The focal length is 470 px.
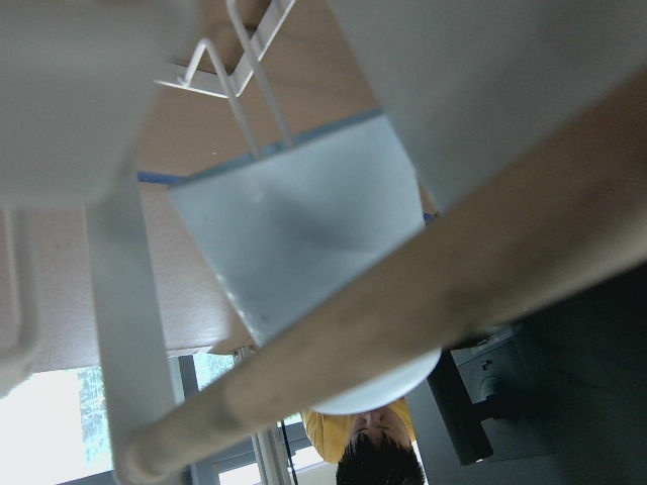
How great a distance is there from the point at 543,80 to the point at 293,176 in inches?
2.35

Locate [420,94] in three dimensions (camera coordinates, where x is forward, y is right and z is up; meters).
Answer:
(0.083, 0.017, 0.026)

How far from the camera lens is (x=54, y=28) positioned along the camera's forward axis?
77 mm

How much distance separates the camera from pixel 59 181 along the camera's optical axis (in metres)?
0.090

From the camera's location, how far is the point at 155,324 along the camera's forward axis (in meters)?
0.151

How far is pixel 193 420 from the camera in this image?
9.3 centimetres

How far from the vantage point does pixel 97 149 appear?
0.094m

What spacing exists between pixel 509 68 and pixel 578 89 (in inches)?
0.40

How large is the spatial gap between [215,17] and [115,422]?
168 mm

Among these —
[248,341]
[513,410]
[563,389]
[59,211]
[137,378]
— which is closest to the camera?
[137,378]

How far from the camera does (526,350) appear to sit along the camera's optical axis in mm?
515

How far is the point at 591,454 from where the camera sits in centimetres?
44.3

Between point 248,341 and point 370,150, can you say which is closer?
point 370,150

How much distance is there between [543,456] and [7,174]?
0.561 meters

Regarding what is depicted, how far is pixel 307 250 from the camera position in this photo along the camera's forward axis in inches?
4.68

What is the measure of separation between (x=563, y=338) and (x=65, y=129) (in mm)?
495

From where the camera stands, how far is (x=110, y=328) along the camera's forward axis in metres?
0.144

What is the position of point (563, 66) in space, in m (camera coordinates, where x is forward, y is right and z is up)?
(0.063, 0.032, 0.024)

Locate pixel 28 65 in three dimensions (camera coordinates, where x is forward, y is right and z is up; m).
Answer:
(0.075, -0.048, 0.028)

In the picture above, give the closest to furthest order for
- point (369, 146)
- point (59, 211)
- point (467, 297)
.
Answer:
1. point (467, 297)
2. point (369, 146)
3. point (59, 211)

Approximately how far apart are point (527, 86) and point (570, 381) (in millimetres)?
477

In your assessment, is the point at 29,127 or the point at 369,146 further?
the point at 369,146

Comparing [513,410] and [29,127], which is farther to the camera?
[513,410]
